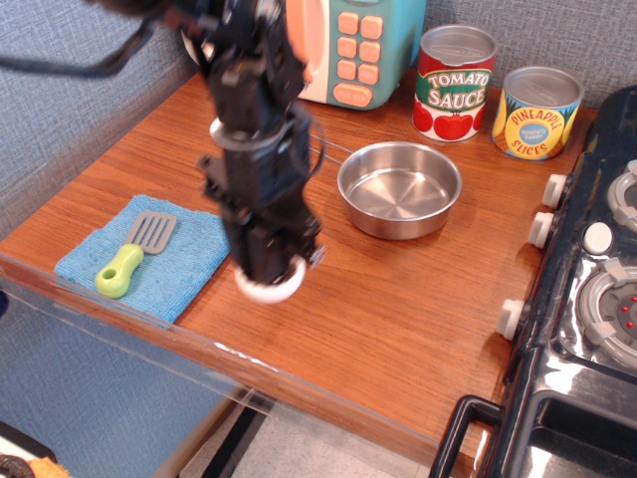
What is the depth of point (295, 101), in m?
0.33
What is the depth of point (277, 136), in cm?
32.1
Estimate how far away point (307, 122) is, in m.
0.34
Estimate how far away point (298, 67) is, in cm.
31.7
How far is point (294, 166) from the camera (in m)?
0.35
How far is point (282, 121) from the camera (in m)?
0.33
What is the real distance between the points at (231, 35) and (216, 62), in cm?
4.8
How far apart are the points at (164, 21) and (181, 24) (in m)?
0.008
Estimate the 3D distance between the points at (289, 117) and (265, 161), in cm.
2.9
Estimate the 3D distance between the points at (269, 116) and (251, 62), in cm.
2.8
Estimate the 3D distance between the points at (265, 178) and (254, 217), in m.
0.04
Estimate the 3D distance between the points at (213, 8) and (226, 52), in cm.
7.5
